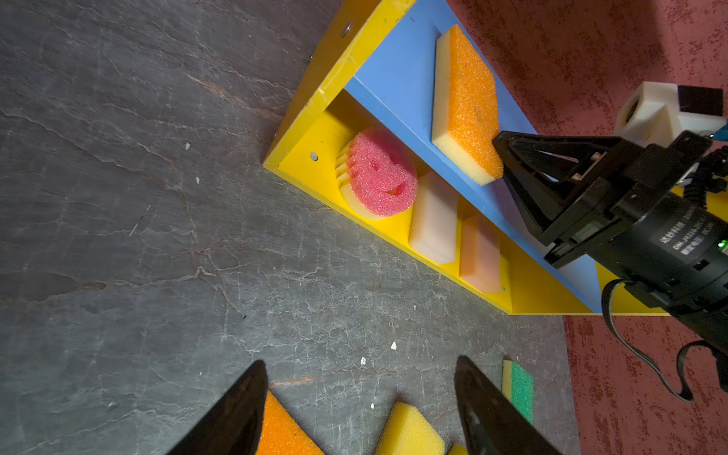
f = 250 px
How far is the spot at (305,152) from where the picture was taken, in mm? 281 mm.
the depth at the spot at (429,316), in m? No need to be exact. 0.36 m.
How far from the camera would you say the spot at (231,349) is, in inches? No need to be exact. 8 in.
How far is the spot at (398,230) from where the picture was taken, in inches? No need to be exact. 14 in.
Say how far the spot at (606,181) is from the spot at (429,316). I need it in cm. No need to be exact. 26 cm.
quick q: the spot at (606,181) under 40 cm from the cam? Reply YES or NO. YES.
